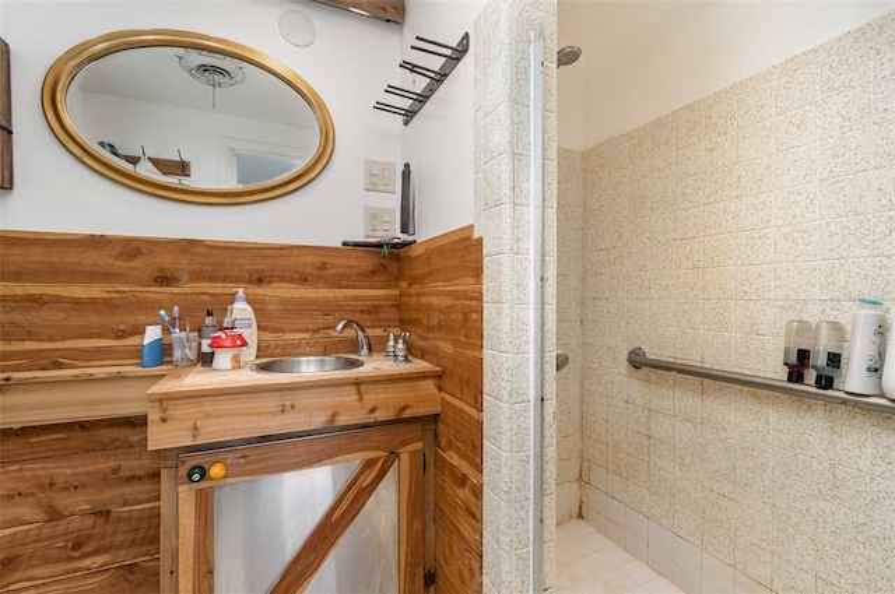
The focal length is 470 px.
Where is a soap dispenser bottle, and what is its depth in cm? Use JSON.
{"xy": [245, 324], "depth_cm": 127.2}
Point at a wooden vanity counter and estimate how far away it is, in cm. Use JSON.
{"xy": [284, 400], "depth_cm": 103.4}
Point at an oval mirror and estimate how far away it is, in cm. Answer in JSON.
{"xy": [188, 116], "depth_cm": 129.6}
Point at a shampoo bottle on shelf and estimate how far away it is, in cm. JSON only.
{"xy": [866, 350], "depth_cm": 103.6}
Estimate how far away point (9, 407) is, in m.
1.087
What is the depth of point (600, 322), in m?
1.775
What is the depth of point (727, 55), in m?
1.345
